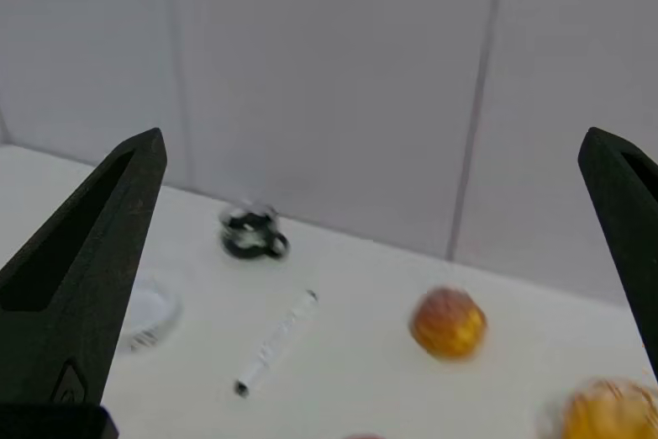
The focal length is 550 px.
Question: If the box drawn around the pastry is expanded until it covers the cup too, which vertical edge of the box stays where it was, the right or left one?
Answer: right

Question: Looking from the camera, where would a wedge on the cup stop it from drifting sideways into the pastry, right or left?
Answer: right

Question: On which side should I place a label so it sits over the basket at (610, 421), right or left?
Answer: right

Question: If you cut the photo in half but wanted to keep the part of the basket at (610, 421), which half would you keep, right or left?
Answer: right

